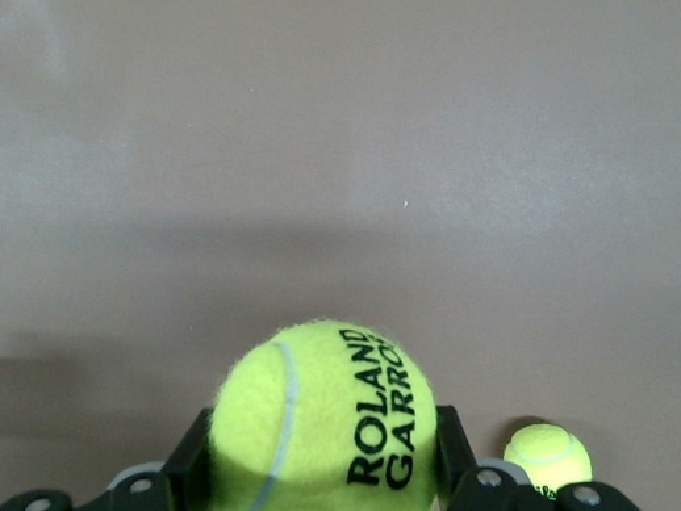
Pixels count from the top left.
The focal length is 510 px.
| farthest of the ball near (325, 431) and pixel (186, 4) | pixel (186, 4) |
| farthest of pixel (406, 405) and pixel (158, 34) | pixel (158, 34) |
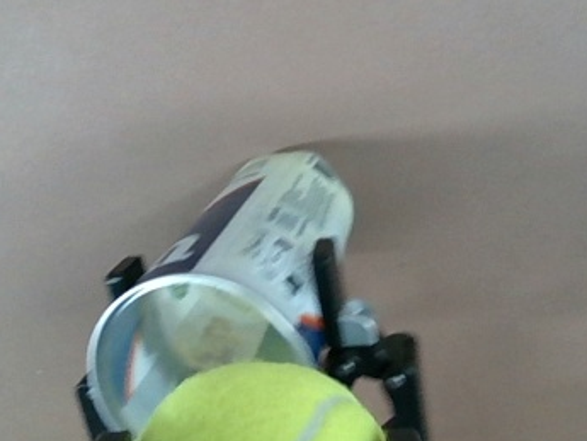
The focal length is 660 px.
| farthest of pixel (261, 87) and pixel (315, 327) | pixel (261, 87) |
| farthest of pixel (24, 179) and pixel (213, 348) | pixel (24, 179) |
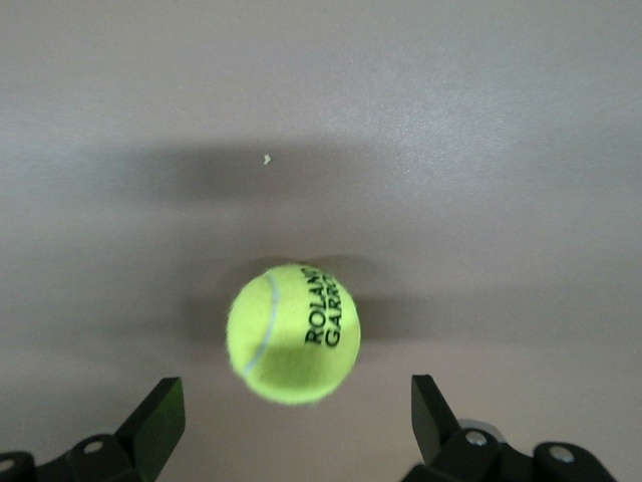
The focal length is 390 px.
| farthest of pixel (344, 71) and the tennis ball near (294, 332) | pixel (344, 71) |
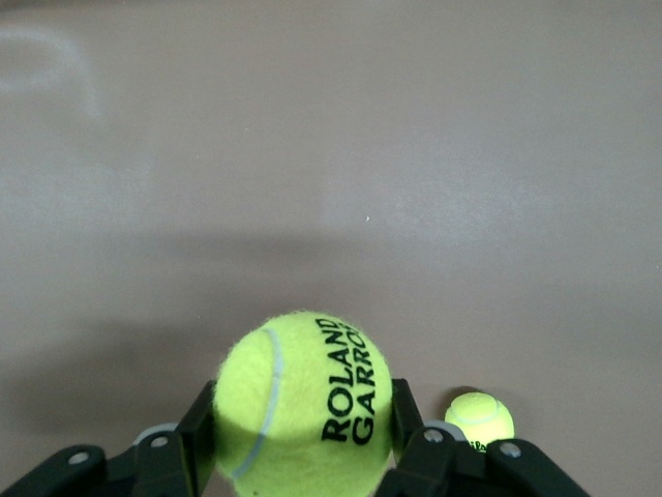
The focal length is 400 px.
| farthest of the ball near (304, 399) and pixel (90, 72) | pixel (90, 72) |
